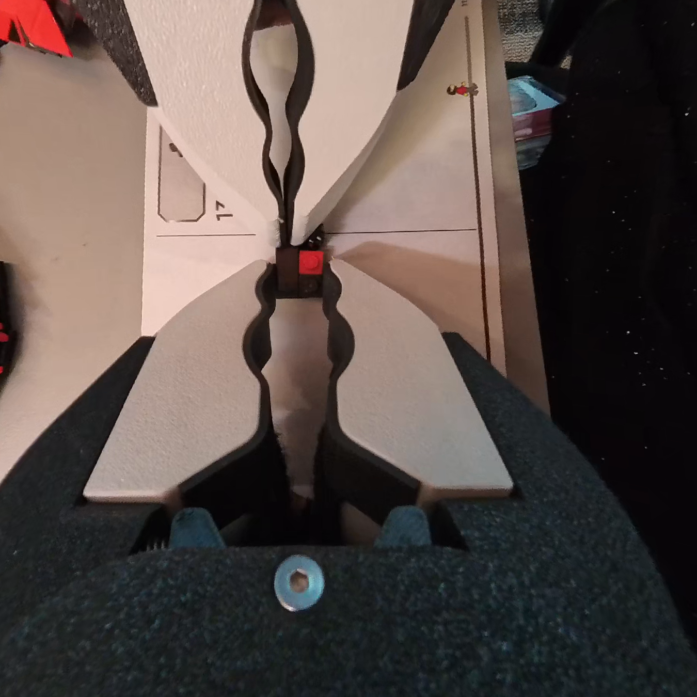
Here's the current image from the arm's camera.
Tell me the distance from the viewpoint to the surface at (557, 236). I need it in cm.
21 cm

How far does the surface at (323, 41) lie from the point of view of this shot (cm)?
8 cm

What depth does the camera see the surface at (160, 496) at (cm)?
6 cm

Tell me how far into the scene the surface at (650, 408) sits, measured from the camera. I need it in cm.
19 cm

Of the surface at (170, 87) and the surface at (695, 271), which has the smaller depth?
the surface at (170, 87)

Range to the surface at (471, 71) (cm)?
15 cm

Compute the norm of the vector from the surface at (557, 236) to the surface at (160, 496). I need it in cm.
21 cm

